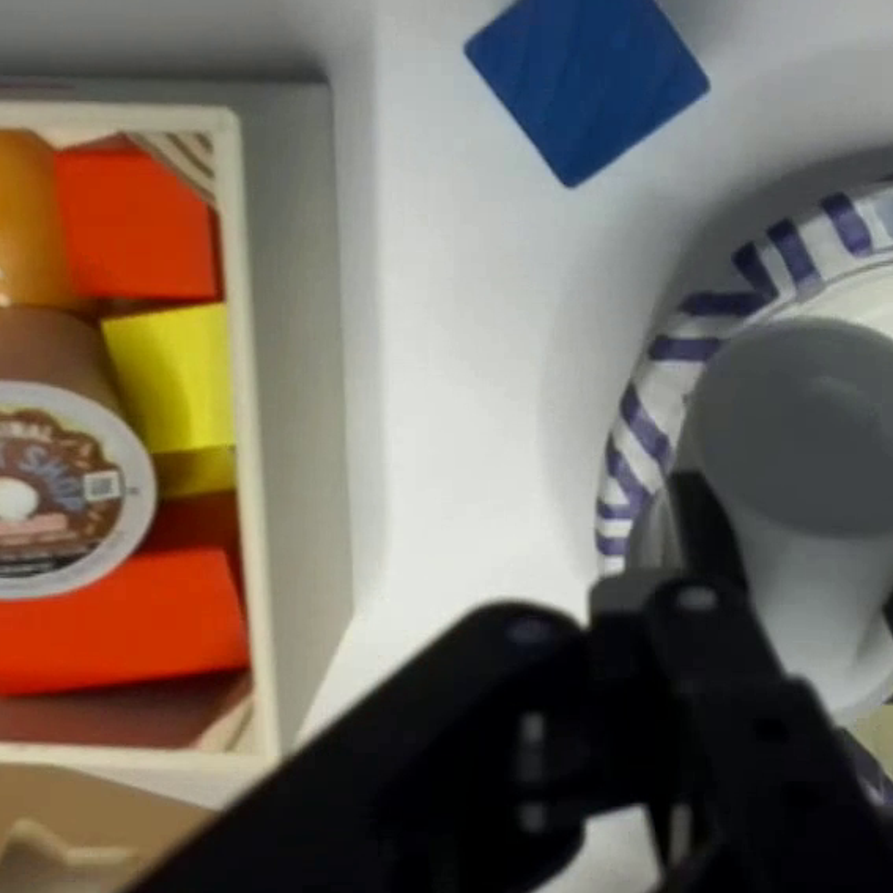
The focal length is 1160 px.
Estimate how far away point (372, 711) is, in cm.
10.7
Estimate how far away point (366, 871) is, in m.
0.089
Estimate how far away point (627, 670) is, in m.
0.121
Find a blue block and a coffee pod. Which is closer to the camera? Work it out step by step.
Blue block: at (583, 59), depth ≈ 19.0 cm
Coffee pod: at (8, 484), depth ≈ 21.9 cm
Comparison: 19.0 < 21.9
Closer to the camera: blue block
